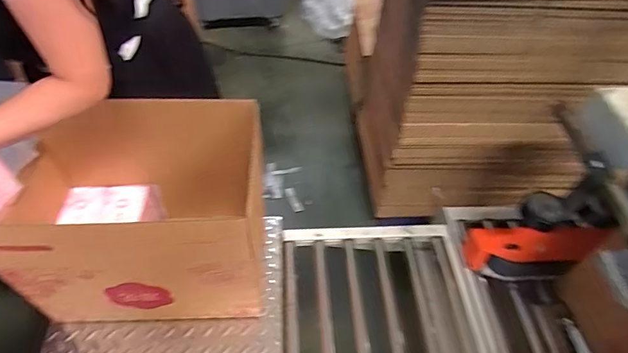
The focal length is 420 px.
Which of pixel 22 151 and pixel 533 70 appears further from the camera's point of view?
pixel 533 70

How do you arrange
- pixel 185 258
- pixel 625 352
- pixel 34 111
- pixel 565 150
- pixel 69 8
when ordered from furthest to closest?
pixel 565 150 > pixel 625 352 > pixel 185 258 > pixel 34 111 > pixel 69 8

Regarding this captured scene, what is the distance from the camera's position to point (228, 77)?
2060mm

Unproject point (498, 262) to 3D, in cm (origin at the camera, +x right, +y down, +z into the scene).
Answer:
(40.6, 18.8, 93.6)

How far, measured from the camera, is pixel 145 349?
86.0cm

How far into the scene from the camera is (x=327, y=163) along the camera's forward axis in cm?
186.6

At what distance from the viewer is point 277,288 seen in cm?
96.8

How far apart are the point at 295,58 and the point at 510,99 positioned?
1350 mm

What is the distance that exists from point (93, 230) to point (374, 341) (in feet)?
3.439

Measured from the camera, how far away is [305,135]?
6.388 feet

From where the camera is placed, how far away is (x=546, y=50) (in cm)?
98.2

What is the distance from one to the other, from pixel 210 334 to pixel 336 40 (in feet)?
5.896

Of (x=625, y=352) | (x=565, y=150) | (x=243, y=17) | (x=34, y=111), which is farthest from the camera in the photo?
(x=243, y=17)

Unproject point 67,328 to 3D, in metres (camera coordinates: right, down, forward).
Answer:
(-0.519, 0.320, 0.863)

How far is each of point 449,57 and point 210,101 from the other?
1.892 ft

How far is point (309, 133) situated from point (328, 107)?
15.9 cm

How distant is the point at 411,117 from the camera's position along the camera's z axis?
3.753 feet

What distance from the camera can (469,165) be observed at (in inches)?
51.66

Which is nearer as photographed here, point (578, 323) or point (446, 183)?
point (578, 323)

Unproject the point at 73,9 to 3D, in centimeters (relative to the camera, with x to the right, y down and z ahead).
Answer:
(-31.9, -22.2, 53.8)

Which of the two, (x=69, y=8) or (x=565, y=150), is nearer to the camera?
(x=69, y=8)

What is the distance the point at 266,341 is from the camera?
2.898 feet

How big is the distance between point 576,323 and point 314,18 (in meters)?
1.949
